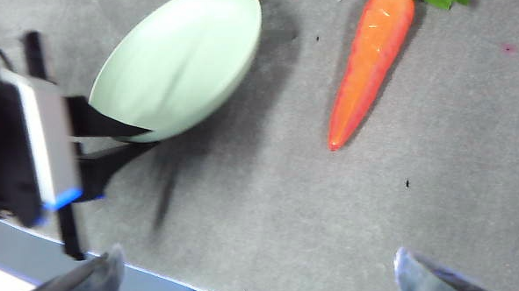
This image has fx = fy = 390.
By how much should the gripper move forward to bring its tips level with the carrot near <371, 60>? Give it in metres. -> 0.217m
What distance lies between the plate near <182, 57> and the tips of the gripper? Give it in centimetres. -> 32.8cm
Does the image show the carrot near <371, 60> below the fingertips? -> no
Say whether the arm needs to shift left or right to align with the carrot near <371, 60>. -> right
